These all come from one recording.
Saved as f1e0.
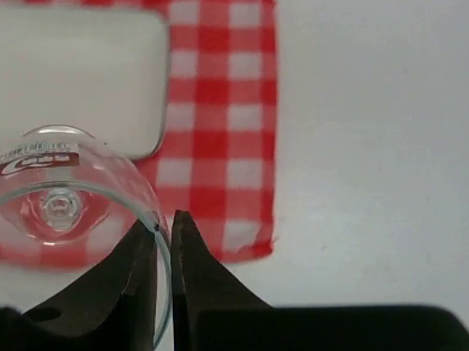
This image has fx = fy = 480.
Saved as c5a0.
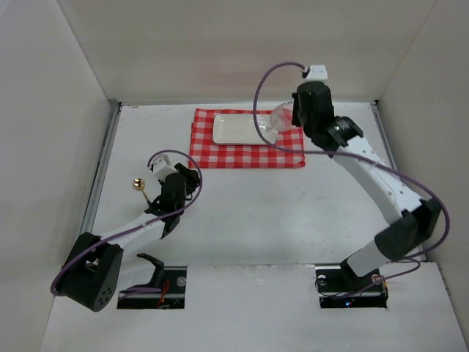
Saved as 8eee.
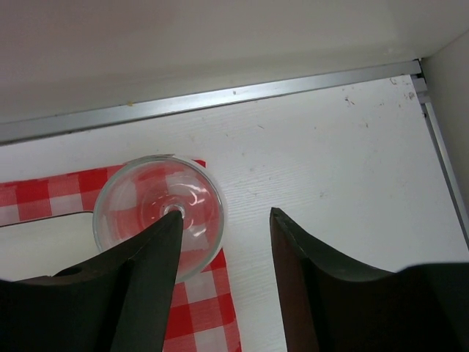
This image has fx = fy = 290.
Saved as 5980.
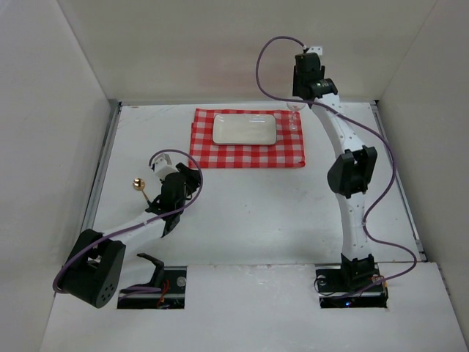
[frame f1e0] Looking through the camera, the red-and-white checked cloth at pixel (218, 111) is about 462 mm away.
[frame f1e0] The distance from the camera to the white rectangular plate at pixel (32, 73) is 463 mm.
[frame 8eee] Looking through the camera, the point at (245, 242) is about 351 mm away.
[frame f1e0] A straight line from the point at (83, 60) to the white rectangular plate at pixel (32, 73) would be 54 mm long.
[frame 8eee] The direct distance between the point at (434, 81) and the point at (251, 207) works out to 357 mm.
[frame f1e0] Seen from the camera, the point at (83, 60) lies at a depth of 472 mm.
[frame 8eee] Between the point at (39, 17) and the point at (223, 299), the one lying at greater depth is the point at (223, 299).
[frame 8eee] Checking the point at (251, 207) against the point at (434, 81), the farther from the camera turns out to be the point at (434, 81).
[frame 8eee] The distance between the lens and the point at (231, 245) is 348 mm.
